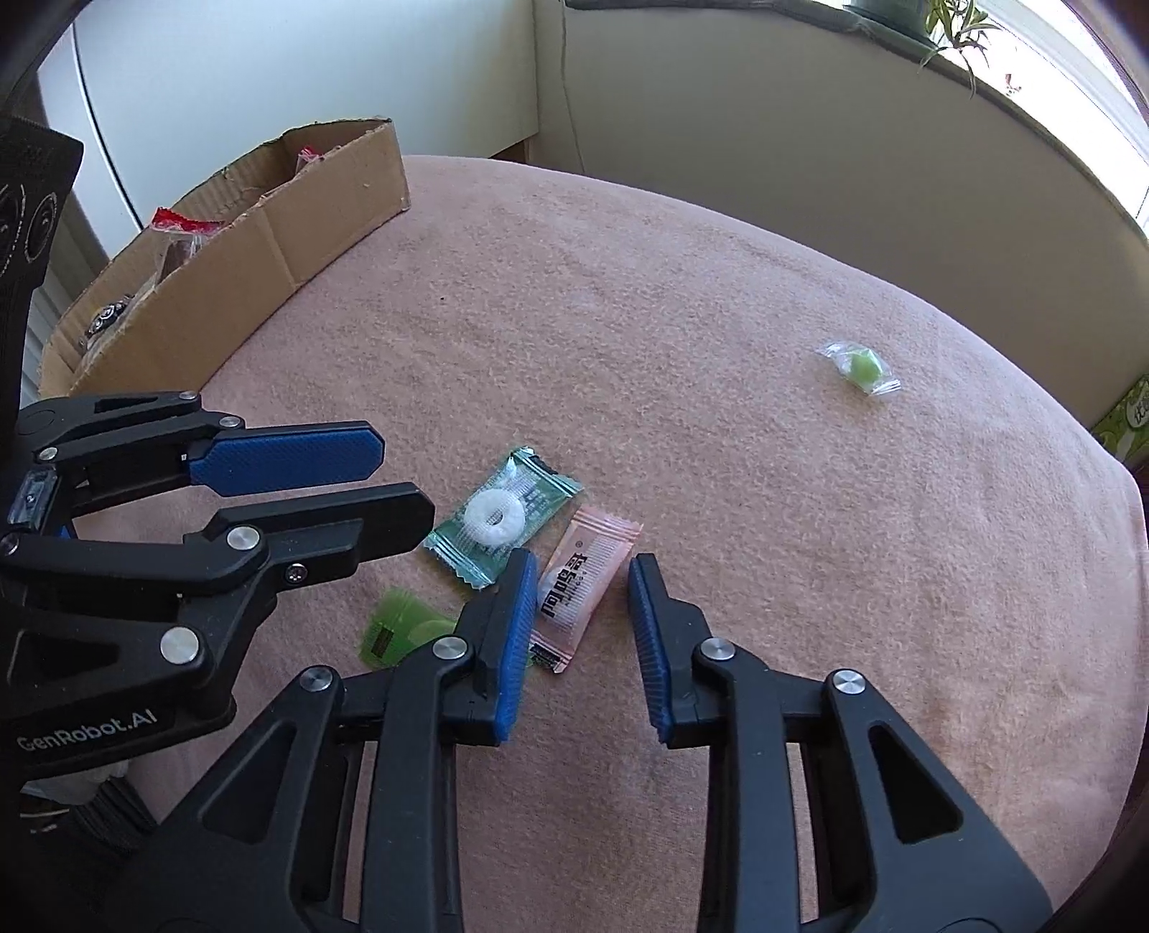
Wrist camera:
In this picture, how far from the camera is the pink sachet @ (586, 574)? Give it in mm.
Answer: 122 millimetres
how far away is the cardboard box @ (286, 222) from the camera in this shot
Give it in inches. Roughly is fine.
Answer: 7 inches
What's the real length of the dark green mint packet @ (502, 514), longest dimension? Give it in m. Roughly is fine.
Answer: 0.04 metres
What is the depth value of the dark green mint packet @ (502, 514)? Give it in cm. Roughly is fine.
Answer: 13 centimetres
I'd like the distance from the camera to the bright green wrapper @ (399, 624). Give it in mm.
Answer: 112 millimetres
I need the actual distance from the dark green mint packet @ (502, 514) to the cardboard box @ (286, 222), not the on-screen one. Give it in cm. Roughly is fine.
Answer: 19 centimetres
